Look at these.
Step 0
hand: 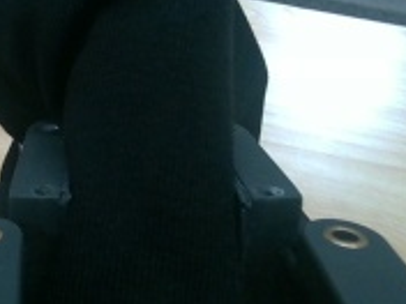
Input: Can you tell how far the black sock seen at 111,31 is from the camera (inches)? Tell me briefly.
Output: Estimated at 3.2 in.
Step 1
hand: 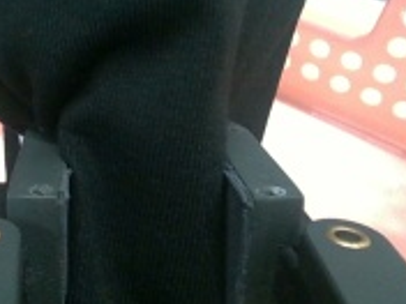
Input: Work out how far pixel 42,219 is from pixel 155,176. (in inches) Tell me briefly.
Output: I get 0.7 in.
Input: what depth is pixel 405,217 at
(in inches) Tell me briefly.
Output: It's roughly 9.7 in from the lens.
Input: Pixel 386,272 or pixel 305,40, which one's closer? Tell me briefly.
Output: Pixel 386,272, by the look of it.
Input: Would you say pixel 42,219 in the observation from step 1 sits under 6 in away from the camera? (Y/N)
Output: Y
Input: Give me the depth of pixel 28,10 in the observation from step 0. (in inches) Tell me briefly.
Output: I'd estimate 3.3 in.
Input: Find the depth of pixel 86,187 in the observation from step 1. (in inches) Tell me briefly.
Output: Somewhere near 3.1 in.
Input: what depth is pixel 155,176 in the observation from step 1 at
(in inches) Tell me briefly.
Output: It's about 3.1 in away.
